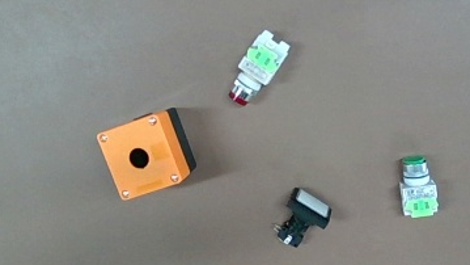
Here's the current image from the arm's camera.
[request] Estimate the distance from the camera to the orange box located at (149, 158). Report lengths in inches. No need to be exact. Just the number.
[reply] 21
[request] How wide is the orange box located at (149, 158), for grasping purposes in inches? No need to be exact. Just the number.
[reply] 3
